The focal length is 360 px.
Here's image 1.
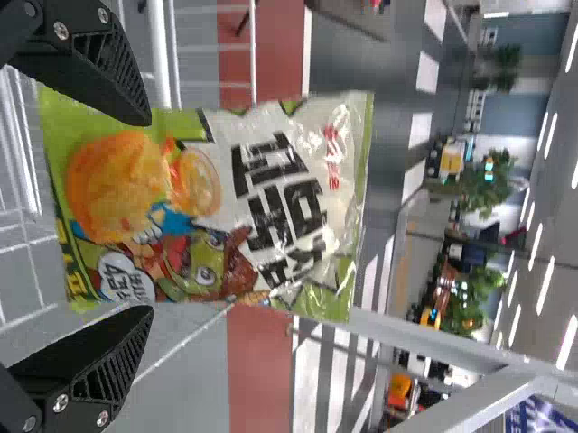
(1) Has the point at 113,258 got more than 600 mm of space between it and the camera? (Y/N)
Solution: N.
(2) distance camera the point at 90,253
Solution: About 240 mm.
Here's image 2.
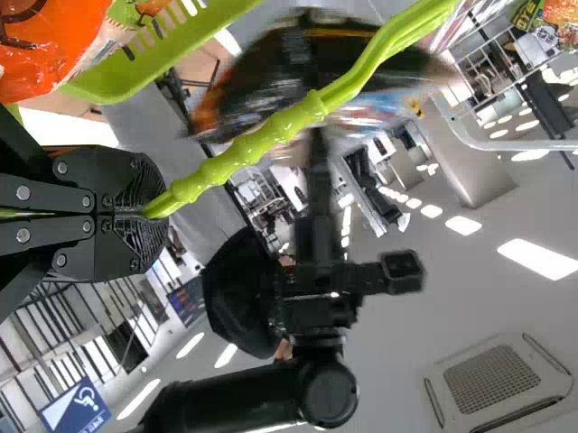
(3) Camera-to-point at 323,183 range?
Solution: About 341 mm.
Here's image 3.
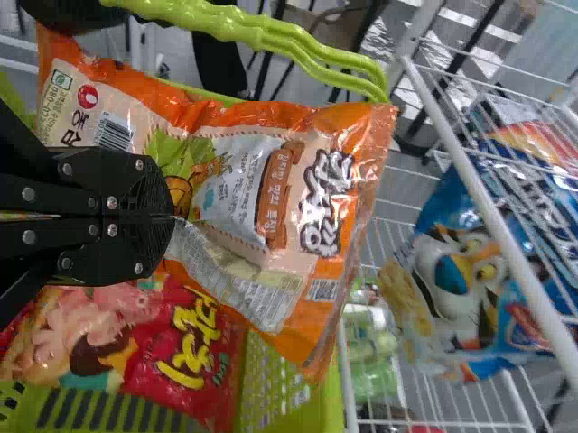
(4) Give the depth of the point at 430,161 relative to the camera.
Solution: About 2179 mm.
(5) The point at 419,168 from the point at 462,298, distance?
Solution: About 1846 mm.
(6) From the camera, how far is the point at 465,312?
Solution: About 412 mm.
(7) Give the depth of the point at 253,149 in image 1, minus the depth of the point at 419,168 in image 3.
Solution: -1899 mm.
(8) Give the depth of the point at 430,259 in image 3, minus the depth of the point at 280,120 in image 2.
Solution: 281 mm.
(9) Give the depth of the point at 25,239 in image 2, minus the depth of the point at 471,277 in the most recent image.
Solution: -294 mm.
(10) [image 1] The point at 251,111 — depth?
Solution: About 245 mm.
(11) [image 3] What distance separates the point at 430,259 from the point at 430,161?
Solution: About 1879 mm.
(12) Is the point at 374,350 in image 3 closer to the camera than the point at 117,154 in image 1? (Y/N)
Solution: N.
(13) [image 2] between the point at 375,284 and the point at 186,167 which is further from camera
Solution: The point at 186,167.
